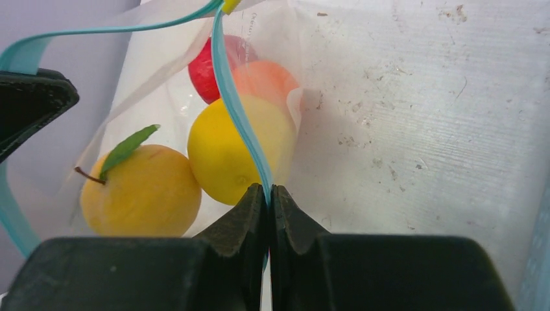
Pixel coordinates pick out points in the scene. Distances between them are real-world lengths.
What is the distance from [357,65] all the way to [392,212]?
0.457 ft

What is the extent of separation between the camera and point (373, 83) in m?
0.26

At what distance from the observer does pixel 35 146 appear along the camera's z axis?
480 millimetres

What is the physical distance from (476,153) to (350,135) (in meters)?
0.10

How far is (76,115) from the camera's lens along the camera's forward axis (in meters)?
0.51

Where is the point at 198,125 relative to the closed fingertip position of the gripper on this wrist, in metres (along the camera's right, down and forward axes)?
(-0.050, -0.039, 0.050)

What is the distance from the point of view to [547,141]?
7.35 inches

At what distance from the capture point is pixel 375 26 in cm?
26.2

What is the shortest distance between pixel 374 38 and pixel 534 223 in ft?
0.62

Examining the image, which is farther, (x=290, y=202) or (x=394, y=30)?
(x=394, y=30)

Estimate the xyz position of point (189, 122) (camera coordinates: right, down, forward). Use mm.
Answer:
(-119, -46, 399)

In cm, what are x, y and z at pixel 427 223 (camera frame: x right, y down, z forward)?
(12.2, 5.4, 22.0)

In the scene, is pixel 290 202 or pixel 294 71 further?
pixel 294 71

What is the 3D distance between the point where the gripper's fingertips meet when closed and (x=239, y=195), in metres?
0.05

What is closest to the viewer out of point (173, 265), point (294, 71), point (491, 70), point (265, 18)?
point (173, 265)

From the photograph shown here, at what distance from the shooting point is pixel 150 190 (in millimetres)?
184

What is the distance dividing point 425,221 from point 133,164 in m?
0.22

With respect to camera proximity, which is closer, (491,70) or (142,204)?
(142,204)

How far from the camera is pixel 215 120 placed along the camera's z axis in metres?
0.20

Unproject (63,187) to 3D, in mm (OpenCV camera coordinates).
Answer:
(-404, 63, 536)

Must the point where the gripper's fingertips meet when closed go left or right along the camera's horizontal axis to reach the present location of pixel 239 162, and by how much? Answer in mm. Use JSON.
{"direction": "left", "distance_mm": 20}

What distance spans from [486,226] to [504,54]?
0.416 ft

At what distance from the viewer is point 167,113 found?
43.2 centimetres

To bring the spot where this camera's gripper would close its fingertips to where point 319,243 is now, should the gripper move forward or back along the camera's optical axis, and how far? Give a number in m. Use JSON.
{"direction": "back", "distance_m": 0.111}

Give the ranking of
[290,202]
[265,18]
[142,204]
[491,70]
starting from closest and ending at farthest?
[290,202]
[142,204]
[491,70]
[265,18]

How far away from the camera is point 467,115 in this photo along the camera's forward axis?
0.21 m

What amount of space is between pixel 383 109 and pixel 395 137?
1.08 inches
